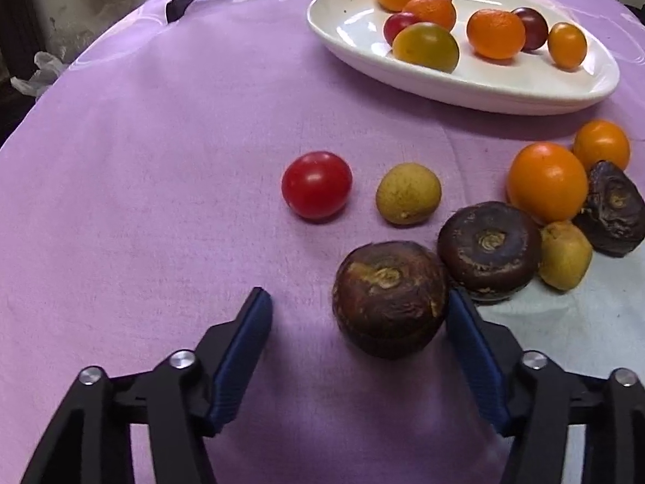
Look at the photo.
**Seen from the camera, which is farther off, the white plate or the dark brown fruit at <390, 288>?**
white plate

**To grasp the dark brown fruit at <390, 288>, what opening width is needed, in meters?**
0.038

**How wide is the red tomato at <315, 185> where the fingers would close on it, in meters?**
0.029

